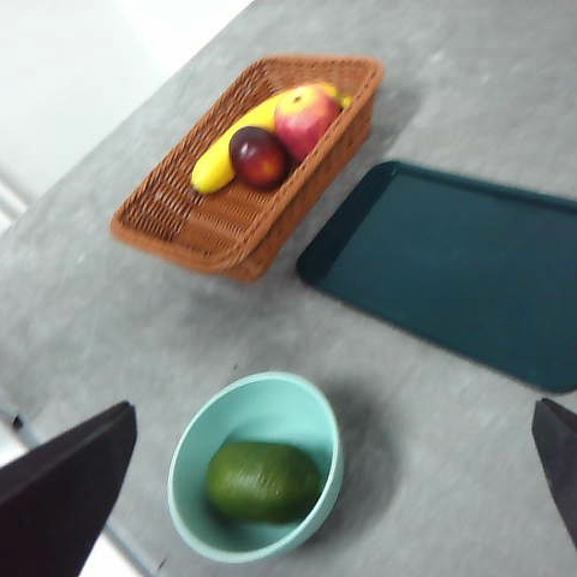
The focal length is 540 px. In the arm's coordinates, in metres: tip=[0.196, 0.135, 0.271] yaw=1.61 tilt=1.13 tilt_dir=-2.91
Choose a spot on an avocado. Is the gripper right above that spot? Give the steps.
Avocado: at (261, 480)
Where the gripper would land: below the image
Offset right in the image ≈ -0.127 m
Offset up in the image ≈ 0.076 m
Image right, in the arm's axes = (cos(yaw), sin(yaw)) = (cos(1.61), sin(1.61)) = (-0.039, 0.999)
Image up, in the arm's axes = (-sin(yaw), cos(yaw)) = (-0.999, -0.039)
Move = offset right × image right + offset up × image up = -0.127 × (-0.039, 0.999) + 0.076 × (-0.999, -0.039) = (-0.071, -0.130) m
New position = tip + move = (0.196, 0.135) + (-0.071, -0.130) = (0.125, 0.005) m
Distance to move = √((-0.071)² + (-0.130)²) = 0.148 m
Lined up (within 0.02 m)? 0.148 ≥ 0.02, so no
